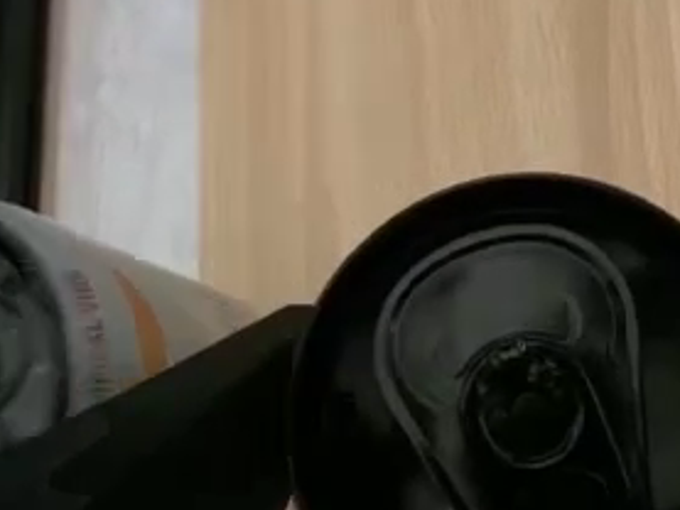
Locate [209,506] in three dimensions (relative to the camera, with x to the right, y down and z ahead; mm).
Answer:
(-12, 24, 82)

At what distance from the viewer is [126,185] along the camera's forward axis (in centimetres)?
32.9

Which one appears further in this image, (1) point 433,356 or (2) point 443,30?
(2) point 443,30

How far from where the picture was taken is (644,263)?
0.086 meters

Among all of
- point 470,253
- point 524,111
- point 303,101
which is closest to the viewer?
point 470,253

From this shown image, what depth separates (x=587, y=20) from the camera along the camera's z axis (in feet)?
0.808

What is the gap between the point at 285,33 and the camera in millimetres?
275

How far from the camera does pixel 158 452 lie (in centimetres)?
7.2

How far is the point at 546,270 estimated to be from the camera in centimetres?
8.6

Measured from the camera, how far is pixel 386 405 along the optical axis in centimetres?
9.1

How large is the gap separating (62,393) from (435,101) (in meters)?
0.181

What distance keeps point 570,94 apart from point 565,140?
0.052ft

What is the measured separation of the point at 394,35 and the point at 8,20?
0.176 meters

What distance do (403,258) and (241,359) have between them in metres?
0.021

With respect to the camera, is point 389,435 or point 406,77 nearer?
point 389,435

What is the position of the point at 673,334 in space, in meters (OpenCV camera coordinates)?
(0.037, 0.009, 0.085)

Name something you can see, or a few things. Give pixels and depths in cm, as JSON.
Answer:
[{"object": "upright black-topped aluminium can", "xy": [533, 393], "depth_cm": 8.3}, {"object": "light-wood shelf", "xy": [465, 42], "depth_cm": 25.7}]

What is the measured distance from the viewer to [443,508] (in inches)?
3.41
